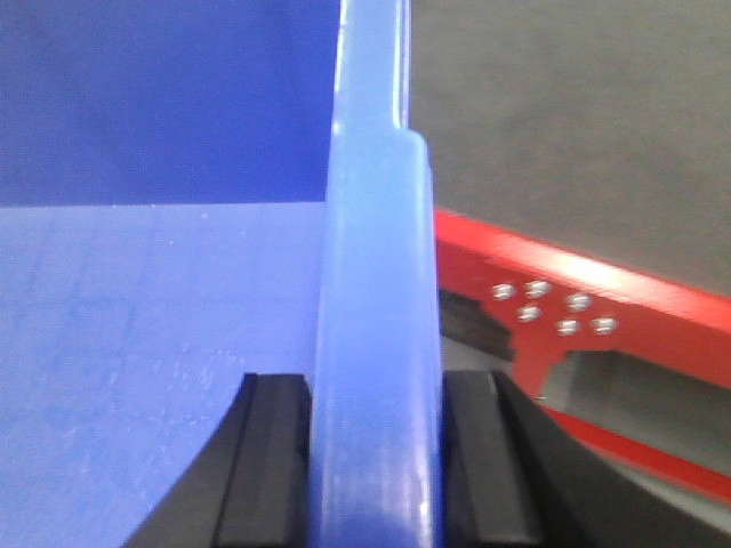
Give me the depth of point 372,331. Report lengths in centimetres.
about 9.5 centimetres

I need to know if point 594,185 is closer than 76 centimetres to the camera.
yes

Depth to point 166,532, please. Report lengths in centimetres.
about 6.9 centimetres

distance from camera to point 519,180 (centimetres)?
about 58.5 centimetres

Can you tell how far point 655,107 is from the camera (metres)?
about 0.629 metres

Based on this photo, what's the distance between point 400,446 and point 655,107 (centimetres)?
about 66.2 centimetres

